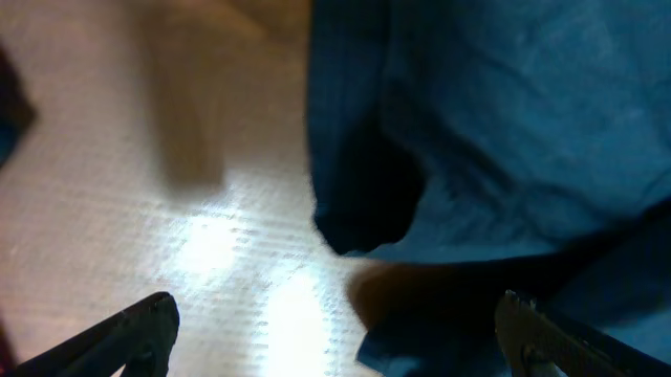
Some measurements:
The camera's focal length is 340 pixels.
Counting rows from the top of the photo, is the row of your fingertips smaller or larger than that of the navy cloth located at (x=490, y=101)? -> Larger
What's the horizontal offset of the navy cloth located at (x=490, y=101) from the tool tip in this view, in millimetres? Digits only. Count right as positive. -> 69
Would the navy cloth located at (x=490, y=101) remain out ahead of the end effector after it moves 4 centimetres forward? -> Yep
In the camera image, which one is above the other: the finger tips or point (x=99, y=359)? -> The finger tips
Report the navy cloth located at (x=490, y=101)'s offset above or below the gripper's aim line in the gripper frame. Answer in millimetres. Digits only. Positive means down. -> -41
